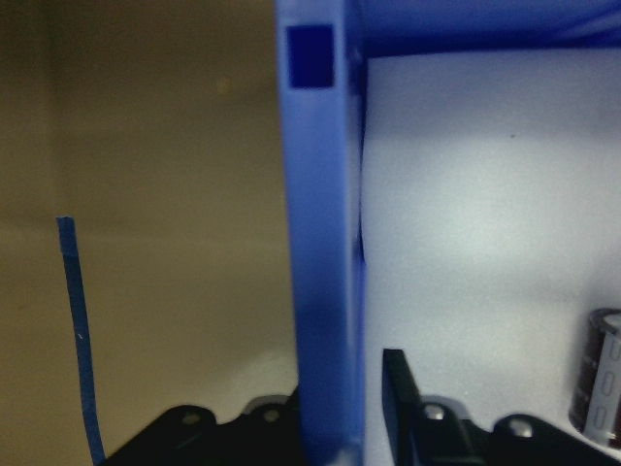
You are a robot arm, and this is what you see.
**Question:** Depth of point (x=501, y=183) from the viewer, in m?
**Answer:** Roughly 0.206 m

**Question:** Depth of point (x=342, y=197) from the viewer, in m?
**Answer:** Roughly 0.090 m

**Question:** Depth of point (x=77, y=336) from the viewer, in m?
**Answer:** Roughly 0.266 m

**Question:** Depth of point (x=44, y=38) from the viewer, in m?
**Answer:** Roughly 0.222 m

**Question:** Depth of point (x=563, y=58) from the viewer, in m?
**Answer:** Roughly 0.192 m

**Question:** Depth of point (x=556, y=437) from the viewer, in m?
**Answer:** Roughly 0.101 m

